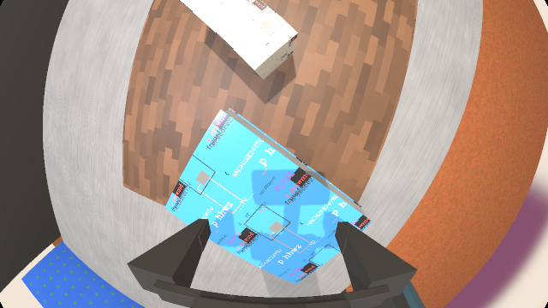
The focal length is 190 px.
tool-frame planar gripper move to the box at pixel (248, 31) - Left by 2 cm; up by 14 cm.
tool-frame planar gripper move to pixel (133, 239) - Left by 27 cm; down by 15 cm.
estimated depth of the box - 12 cm.
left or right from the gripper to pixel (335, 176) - Right.
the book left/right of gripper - Left.
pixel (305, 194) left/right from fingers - Right by 3 cm.
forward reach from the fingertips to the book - 6 cm.
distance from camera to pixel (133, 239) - 28 cm.
